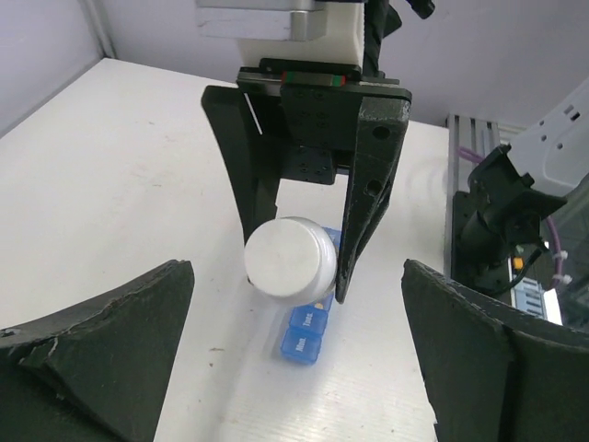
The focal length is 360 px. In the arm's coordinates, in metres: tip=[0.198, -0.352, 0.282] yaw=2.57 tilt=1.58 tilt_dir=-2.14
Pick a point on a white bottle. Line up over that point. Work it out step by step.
White bottle: at (291, 255)
Going straight down, the gripper lands at: (287, 416)
Offset right in the picture: about -0.002 m
Offset up in the picture: about 0.021 m
Picture right, in the arm's axes = (cos(yaw), sin(yaw)) = (cos(2.57), sin(2.57)) = (-0.841, 0.541)
Picture up, in the arm's axes = (-sin(yaw), cos(yaw)) = (-0.541, -0.841)
Move = offset right * picture right + offset up * picture up = -0.002 * (-0.841, 0.541) + 0.021 * (-0.541, -0.841) = (-0.010, -0.019) m
Target = tip + move = (0.198, -0.352) + (-0.010, -0.019) = (0.188, -0.371) m
Distance to move = sqrt((-0.010)^2 + (-0.019)^2) = 0.021 m
Already lined up (within 0.02 m)? 0.021 >= 0.02, so no
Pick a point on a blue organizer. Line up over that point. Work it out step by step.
Blue organizer: at (301, 341)
Going straight down, the gripper lands at: (287, 416)
Offset right in the picture: about 0.012 m
Offset up in the picture: about 0.066 m
Picture right, in the arm's axes = (cos(yaw), sin(yaw)) = (cos(2.57), sin(2.57)) = (-0.841, 0.541)
Picture up, in the arm's axes = (-sin(yaw), cos(yaw)) = (-0.541, -0.841)
Move = offset right * picture right + offset up * picture up = 0.012 * (-0.841, 0.541) + 0.066 * (-0.541, -0.841) = (-0.046, -0.049) m
Target = tip + move = (0.198, -0.352) + (-0.046, -0.049) = (0.152, -0.401) m
Distance to move = sqrt((-0.046)^2 + (-0.049)^2) = 0.067 m
Already lined up (within 0.02 m)? 0.067 >= 0.02, so no
